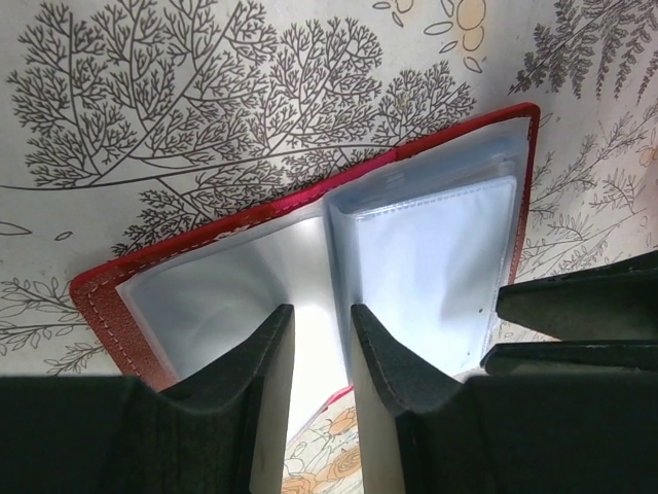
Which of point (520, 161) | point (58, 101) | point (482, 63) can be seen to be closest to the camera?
point (58, 101)

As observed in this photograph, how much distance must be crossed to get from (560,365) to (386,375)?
0.080 metres

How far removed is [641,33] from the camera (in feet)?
0.557

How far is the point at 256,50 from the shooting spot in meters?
0.106

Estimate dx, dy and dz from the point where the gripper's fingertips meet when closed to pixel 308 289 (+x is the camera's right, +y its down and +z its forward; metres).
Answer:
(-0.005, -0.006, 0.002)

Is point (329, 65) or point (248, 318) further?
point (248, 318)

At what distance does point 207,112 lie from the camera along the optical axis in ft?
0.354

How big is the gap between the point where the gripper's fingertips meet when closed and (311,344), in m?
0.022

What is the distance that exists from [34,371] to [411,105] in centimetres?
13.3

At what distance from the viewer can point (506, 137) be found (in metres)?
0.158

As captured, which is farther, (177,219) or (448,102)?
(448,102)

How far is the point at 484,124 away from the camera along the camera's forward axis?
0.501 ft

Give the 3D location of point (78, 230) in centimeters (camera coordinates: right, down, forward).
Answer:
(-6.1, -0.4, 10.8)

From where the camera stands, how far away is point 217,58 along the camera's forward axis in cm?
10.3

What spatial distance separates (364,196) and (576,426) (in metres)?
0.110

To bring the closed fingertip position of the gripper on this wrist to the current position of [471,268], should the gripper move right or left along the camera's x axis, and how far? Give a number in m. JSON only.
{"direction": "right", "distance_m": 0.055}

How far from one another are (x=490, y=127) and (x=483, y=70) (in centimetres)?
2.1

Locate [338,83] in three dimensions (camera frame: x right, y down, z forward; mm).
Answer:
(3, -44, 121)

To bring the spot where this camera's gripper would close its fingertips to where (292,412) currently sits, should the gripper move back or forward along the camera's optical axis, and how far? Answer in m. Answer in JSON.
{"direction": "forward", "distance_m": 0.029}

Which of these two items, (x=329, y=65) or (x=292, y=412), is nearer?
(x=329, y=65)

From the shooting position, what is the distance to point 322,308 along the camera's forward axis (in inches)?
6.25

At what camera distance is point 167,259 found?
4.79 inches

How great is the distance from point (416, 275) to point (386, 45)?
74 mm

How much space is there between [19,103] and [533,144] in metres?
0.164

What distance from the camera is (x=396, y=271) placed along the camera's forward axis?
0.149m

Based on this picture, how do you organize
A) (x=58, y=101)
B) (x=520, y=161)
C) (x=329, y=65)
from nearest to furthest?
1. (x=58, y=101)
2. (x=329, y=65)
3. (x=520, y=161)

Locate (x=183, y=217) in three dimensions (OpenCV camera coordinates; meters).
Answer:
(-0.039, -0.008, 0.119)
